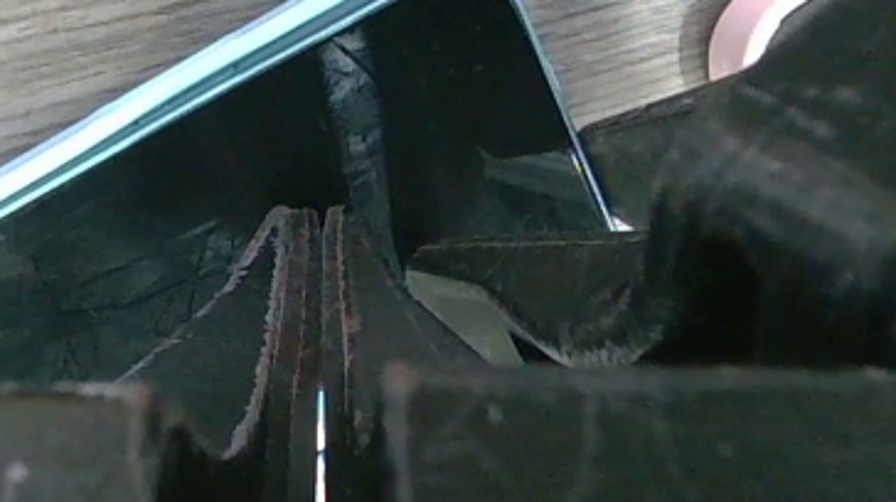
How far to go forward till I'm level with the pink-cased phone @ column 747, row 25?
The pink-cased phone @ column 747, row 25 lies ahead of the gripper tips, along the gripper axis, by 4 centimeters.
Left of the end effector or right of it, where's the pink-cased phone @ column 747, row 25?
To center on the pink-cased phone @ column 747, row 25, the arm must translate right.
